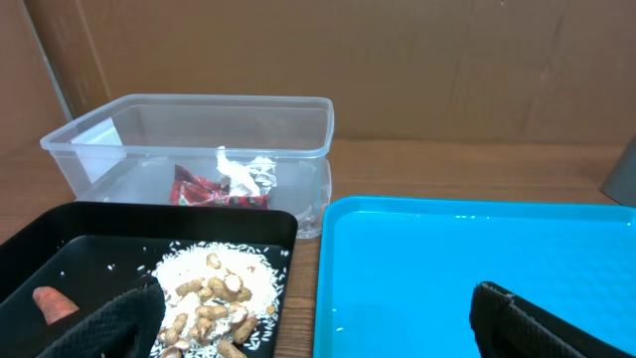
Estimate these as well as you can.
<question>Say the depth of the spot at pixel (267, 308). [millimeters]</question>
<answer>284 millimetres</answer>
<question>Who's closer to the camera, the spot at pixel (410, 181) or the spot at pixel (74, 288)?</question>
<answer>the spot at pixel (74, 288)</answer>
<question>Camera distance of the spot at pixel (98, 41) in millimeters?</question>
<answer>537 millimetres</answer>
<question>Give the depth of the spot at pixel (222, 70) relative to the camera. [millimeters]</question>
<answer>548 millimetres</answer>
<question>depth from camera for the spot at pixel (415, 230)
[millimeters]</question>
<answer>379 millimetres</answer>
<question>Let me know the depth of the spot at pixel (457, 238). [millimeters]</question>
<answer>367 millimetres</answer>
<question>Roughly how far is the spot at pixel (74, 288) from the spot at pixel (267, 308) in the actual scene in millimeters?</question>
<answer>186 millimetres</answer>
